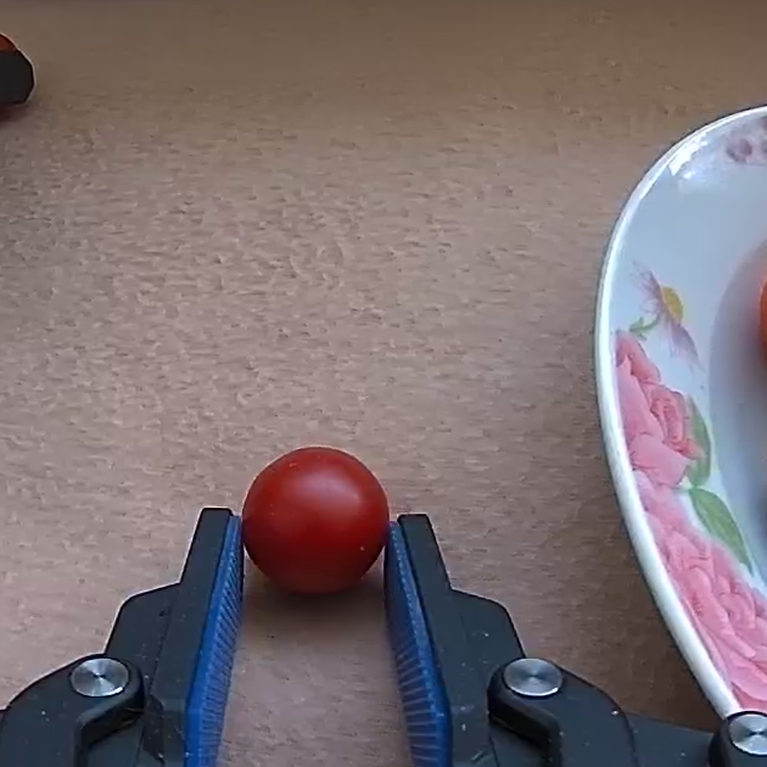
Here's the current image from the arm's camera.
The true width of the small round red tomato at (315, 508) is 2.4cm.
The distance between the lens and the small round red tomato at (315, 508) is 11.5cm.
